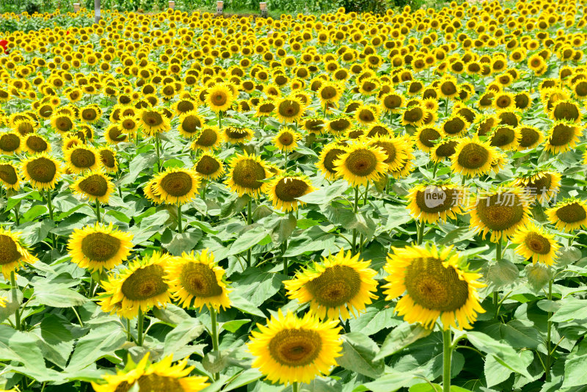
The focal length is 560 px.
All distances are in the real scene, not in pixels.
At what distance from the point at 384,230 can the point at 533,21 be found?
10.3 metres

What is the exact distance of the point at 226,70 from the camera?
9773 mm

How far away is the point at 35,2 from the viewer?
2839cm

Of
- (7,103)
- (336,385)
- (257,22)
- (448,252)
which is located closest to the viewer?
(448,252)

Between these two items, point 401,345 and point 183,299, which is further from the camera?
point 183,299

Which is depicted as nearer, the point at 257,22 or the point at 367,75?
the point at 367,75

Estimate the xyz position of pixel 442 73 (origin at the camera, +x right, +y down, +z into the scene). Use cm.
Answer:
(225, -186, 843)

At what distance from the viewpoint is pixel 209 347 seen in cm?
331

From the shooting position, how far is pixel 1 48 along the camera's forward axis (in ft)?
43.3

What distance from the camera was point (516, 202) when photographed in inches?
111

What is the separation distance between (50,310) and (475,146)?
309 centimetres

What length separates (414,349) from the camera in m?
2.98

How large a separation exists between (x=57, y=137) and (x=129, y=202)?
7.36 feet

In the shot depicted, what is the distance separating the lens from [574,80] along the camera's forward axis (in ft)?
21.0

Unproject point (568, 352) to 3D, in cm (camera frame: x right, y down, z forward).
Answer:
(153, 87, 311)

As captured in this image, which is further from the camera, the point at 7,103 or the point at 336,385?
the point at 7,103

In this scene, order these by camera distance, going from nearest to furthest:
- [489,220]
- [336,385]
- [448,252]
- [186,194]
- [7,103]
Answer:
[448,252]
[336,385]
[489,220]
[186,194]
[7,103]

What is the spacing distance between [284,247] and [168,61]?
8523 millimetres

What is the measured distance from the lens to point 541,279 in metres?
2.81

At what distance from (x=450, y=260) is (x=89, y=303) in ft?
7.41

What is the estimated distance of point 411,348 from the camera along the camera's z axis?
2.96 m

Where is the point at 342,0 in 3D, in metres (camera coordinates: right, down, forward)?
(1.68, -6.74, 19.20)

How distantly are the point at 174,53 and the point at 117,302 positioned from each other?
31.4 feet
